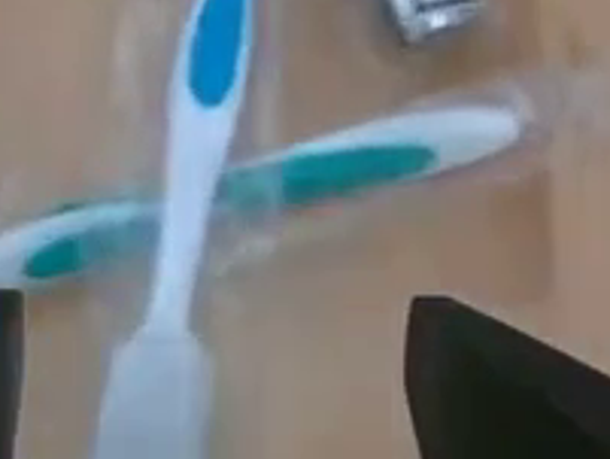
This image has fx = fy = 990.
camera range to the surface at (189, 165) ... 0.165 meters
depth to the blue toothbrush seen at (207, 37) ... 0.171 meters
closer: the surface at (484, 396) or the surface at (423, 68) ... the surface at (484, 396)
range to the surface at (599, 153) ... 0.182 meters
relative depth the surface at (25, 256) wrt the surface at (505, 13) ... -0.030 meters
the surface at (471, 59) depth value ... 0.187 meters
